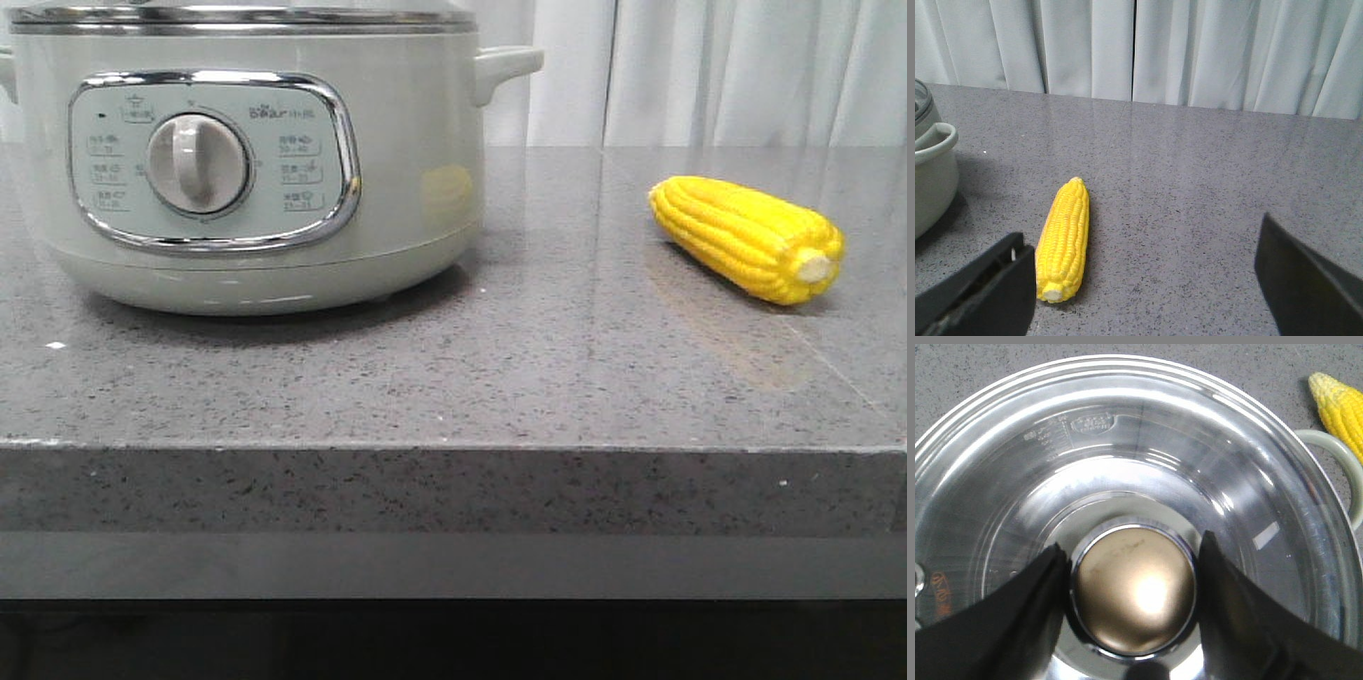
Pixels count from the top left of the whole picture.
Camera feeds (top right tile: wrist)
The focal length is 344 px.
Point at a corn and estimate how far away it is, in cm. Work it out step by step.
Pixel: (1063, 237)
Edge pixels: (1040, 237), (1088, 242)
Span in the image = √((1088 - 1040)² + (242 - 237)²) = 48 px
Real span ≈ 4.8 cm
Depth = focal length × real span / span in the image = 344 × 4.8 / 48 = 34.4 cm
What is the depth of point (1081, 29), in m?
0.708
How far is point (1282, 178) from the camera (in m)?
0.538
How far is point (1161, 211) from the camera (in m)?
0.457
